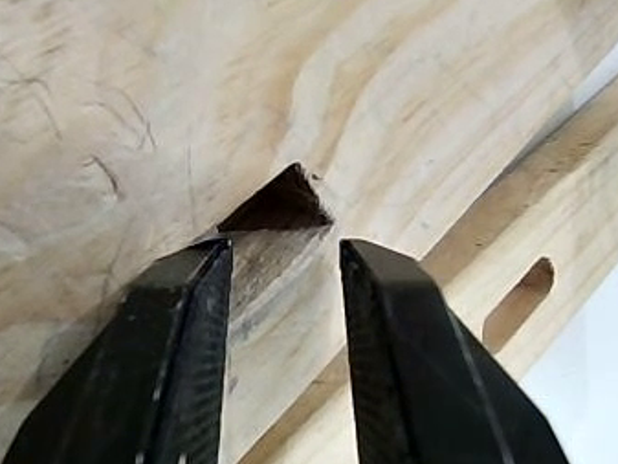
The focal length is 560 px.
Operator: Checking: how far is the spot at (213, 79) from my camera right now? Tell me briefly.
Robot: 3.7 inches, roughly.
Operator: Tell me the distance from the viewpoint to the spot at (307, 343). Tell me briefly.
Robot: 4.3 inches from the camera.
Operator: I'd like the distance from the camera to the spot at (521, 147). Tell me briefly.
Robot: Approximately 5.7 inches.
